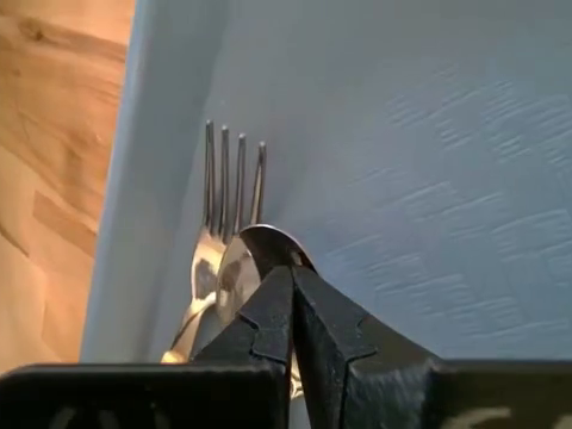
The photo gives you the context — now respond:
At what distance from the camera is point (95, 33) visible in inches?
6.58

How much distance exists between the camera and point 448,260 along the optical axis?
0.354ft

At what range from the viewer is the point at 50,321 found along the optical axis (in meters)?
0.215

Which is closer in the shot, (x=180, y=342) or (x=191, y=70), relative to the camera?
(x=191, y=70)

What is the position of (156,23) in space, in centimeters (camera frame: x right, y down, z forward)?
(-4.3, -6.3, 12.3)

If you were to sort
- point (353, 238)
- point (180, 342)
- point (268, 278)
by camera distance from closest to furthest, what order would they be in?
1. point (268, 278)
2. point (353, 238)
3. point (180, 342)

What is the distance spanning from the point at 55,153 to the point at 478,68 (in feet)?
0.635

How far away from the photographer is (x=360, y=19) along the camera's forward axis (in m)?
0.110

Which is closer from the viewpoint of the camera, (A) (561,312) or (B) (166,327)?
(A) (561,312)

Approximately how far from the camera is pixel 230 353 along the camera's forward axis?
0.195 feet

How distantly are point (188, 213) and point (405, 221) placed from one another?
8.2 cm

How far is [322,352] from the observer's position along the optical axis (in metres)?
0.072

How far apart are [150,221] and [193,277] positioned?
1.10 inches

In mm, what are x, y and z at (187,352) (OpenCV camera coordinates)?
(-40, 56, 155)

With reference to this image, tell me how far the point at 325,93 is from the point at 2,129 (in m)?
0.207

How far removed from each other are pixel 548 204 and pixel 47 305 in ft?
0.792

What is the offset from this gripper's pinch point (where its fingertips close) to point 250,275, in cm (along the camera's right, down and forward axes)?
(-1.4, 0.2, 2.3)

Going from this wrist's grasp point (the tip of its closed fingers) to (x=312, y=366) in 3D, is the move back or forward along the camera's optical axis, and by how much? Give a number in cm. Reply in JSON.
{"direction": "back", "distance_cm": 3.1}

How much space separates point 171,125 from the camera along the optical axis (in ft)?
0.453

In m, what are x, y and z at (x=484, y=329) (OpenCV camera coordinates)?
(0.052, 0.030, 0.106)

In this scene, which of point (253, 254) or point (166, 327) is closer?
point (253, 254)

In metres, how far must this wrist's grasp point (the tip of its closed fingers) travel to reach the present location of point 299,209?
0.027

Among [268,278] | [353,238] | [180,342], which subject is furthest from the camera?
[180,342]

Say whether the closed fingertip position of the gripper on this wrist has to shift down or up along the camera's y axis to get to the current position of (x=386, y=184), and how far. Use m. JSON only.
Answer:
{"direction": "up", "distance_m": 0.027}

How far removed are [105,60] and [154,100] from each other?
5.6 centimetres

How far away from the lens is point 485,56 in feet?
0.321

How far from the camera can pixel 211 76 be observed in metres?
0.137
